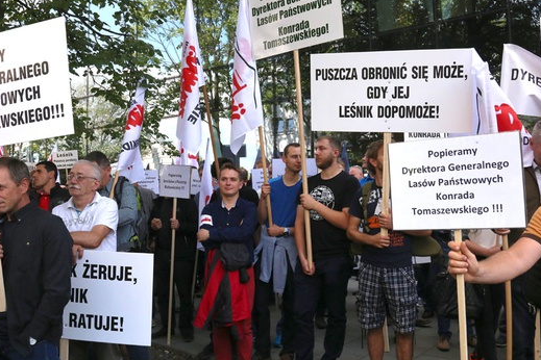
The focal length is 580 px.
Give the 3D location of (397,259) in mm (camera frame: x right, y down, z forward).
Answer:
(987, 620, 4528)

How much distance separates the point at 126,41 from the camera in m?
8.97

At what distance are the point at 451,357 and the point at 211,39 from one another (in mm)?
14027

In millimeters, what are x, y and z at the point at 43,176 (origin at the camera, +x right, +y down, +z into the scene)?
(-2702, -43, 6752)

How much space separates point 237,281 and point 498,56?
8829 mm

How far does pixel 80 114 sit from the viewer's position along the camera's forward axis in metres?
11.6

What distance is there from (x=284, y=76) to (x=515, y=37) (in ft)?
20.2

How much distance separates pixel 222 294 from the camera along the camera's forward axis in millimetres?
5113

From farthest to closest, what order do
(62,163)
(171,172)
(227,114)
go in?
(227,114) → (62,163) → (171,172)

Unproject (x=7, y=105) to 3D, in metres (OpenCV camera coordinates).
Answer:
(-1.59, -0.45, 3.42)

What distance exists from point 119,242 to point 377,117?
2.79 m

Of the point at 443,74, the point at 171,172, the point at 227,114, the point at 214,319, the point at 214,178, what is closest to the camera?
the point at 443,74

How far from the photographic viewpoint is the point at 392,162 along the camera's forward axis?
10.4 ft

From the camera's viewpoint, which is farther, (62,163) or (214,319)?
(62,163)

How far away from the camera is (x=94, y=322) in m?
4.13

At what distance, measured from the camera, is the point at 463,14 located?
12.1 meters

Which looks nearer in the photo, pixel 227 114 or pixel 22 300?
pixel 22 300

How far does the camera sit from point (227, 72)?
17.7 metres

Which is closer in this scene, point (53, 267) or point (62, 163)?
point (53, 267)

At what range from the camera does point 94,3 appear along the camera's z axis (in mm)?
8198

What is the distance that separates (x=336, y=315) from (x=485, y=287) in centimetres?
126

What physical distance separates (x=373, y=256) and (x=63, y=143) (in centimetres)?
1143

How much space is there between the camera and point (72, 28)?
8.98 metres
